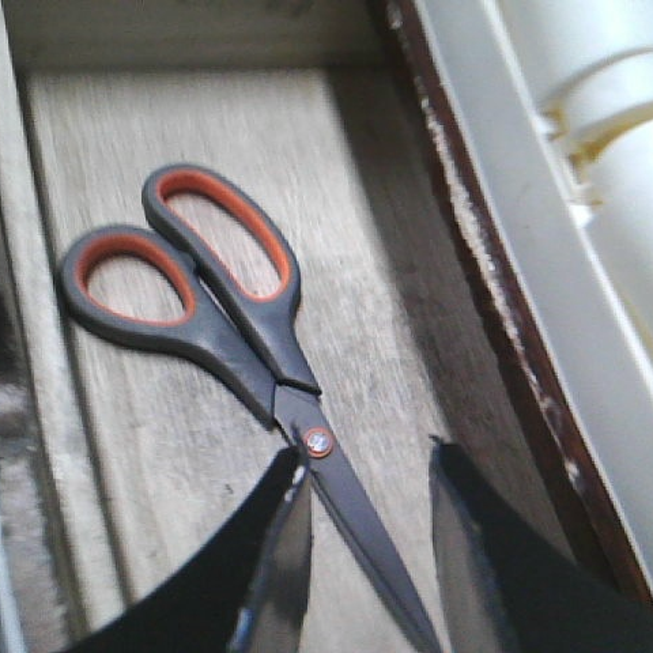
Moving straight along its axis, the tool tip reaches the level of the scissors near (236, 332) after 123 mm.
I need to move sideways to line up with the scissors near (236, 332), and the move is 50 mm to the left.
